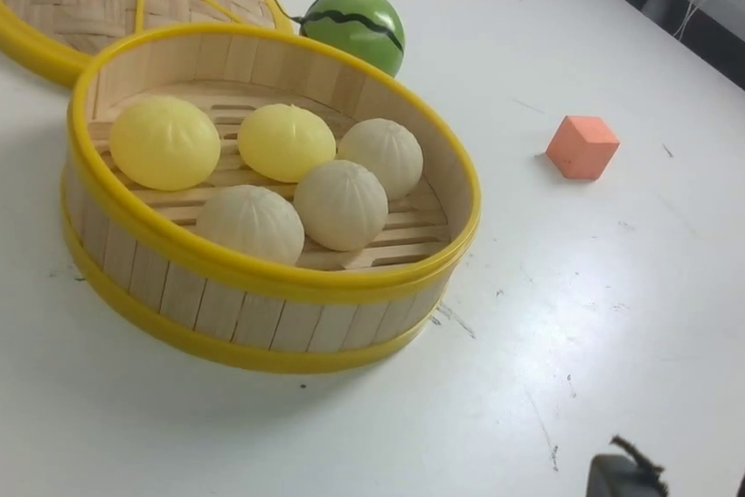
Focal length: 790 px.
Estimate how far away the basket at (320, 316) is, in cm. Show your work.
True size ~ 19.6 cm
Edge pixels: (69, 155), (467, 247)
Size in pixels = sqrt((467 - 69)**2 + (247 - 155)**2) = 408 px
Distance = focal length * true size / size in pixels = 790 * 19.6 / 408 = 38.0 cm
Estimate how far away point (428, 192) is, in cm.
48.6
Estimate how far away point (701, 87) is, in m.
0.858
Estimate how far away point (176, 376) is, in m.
0.373
